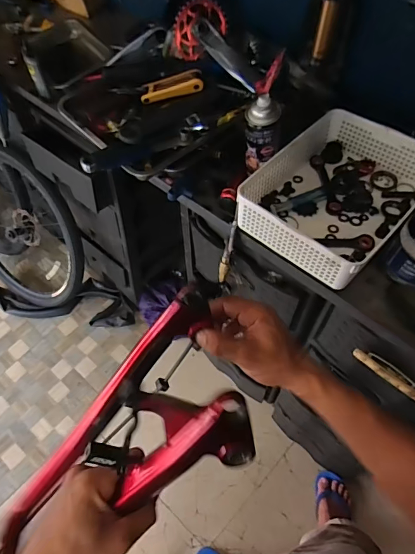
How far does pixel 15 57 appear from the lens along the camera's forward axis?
1.150m

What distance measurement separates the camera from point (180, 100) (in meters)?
0.884

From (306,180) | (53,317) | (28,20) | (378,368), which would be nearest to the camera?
(378,368)

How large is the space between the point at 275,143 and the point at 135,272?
2.793 ft

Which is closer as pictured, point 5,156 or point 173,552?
point 173,552

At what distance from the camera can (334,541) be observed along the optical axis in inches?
25.52

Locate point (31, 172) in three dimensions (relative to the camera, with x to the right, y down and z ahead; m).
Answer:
(-0.583, -0.343, 1.329)

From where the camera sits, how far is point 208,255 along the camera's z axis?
0.928 meters

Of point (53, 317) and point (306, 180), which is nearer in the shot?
point (306, 180)

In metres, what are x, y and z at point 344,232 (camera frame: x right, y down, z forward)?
(0.248, -0.077, 0.755)

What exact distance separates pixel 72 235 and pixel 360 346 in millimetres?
997

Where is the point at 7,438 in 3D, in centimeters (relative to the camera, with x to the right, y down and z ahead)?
(-76.0, 61.3, 143.3)

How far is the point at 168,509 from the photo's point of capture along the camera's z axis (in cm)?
123.8

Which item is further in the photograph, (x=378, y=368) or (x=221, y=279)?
(x=221, y=279)

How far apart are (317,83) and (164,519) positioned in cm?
128.1

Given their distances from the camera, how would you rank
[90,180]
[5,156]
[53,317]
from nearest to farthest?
[90,180]
[5,156]
[53,317]

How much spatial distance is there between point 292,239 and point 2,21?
1165 mm

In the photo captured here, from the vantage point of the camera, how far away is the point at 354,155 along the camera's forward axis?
877 mm

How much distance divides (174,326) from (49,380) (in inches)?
53.51

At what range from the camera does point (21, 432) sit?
1.461 meters

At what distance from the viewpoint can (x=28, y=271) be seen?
5.720ft

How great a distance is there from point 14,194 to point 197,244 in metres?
0.945

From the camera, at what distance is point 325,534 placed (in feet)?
2.226
